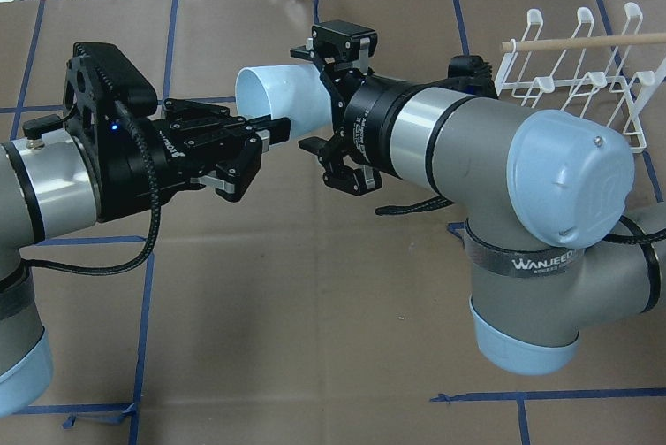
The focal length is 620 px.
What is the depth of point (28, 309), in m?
0.46
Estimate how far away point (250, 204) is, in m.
0.91
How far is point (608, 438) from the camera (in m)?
0.75
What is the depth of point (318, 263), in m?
0.86
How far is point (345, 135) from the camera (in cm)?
50.1
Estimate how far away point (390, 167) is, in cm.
46.8
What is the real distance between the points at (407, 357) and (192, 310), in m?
0.30
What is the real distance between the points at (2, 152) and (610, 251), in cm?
42.3
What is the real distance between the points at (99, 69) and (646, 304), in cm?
41.0
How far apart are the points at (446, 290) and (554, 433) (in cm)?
21.9
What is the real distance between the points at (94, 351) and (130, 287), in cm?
9.9
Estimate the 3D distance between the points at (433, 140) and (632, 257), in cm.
15.9
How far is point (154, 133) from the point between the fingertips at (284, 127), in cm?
13.6
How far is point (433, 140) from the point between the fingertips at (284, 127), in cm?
18.1
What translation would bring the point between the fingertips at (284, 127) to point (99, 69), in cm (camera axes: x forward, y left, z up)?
-14.8, 11.9, 1.2
